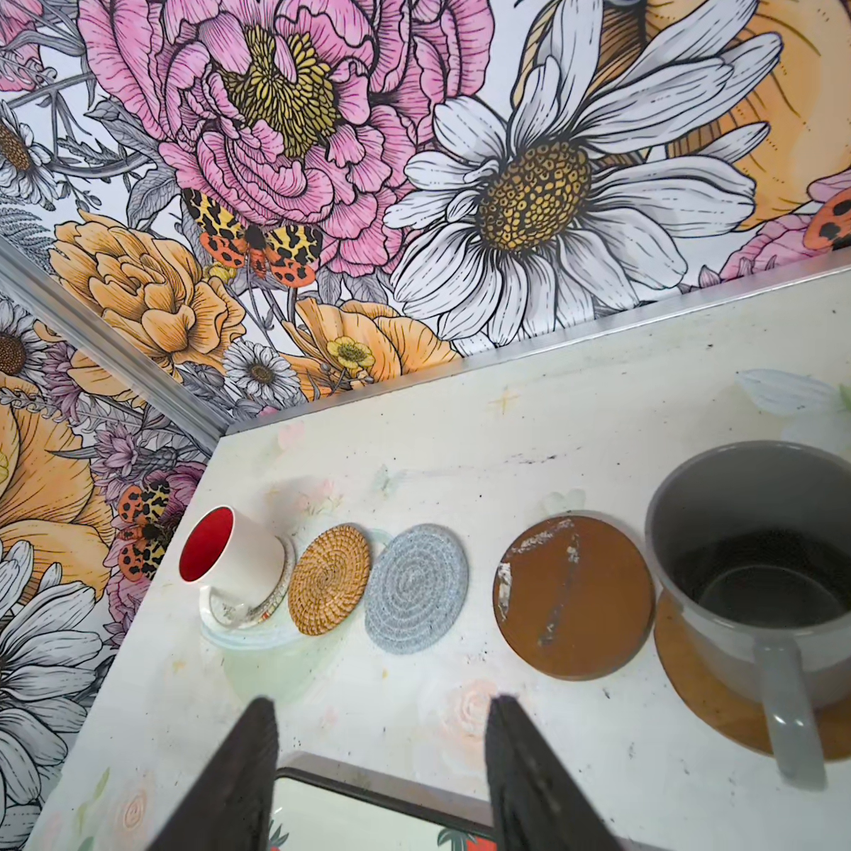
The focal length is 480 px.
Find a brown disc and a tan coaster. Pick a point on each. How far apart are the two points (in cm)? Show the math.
Brown disc: pixel (571, 583), depth ≈ 33.8 cm
Tan coaster: pixel (330, 580), depth ≈ 48.4 cm
Gap in the image plane ≈ 18.9 cm
Depth gap = 48.4 - 33.8 = 14.6 cm
Distance = √(gap in the image plane² + depth gap²) = √(18.9² + 14.6²) = 23.9 cm
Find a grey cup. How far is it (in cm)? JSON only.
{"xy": [774, 533], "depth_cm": 25.1}
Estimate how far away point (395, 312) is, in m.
0.56
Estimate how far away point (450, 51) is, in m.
0.35
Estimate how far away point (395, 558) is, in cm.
44.9
